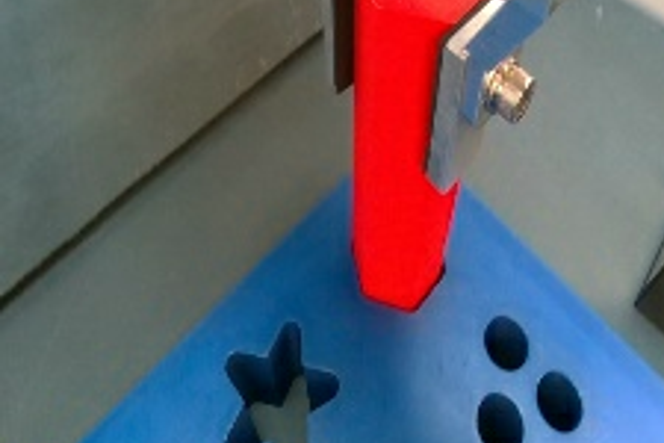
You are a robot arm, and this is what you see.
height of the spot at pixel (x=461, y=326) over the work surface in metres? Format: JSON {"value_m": 0.049}
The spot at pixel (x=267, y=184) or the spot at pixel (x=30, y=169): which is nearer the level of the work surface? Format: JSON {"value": "spot at pixel (x=267, y=184)"}
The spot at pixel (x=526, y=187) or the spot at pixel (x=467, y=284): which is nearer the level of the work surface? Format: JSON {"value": "spot at pixel (x=526, y=187)"}
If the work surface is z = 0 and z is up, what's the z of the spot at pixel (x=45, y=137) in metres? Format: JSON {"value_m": 0.037}
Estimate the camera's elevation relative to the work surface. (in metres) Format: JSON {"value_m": 0.228}
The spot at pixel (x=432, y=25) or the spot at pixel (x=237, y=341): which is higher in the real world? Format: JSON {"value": "spot at pixel (x=432, y=25)"}
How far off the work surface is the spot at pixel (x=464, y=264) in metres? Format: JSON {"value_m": 0.048}
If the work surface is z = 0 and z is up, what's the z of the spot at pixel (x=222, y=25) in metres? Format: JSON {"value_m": 0.032}
